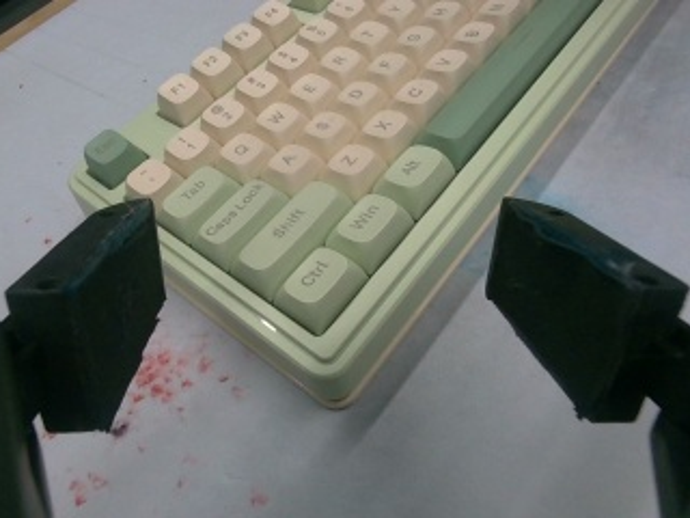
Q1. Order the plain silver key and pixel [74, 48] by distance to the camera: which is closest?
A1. no plain silver key in view

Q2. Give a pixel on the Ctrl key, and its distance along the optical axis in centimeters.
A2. [320, 283], 12.8cm

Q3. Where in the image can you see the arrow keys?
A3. not in frame

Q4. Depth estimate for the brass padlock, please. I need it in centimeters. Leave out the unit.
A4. not in frame

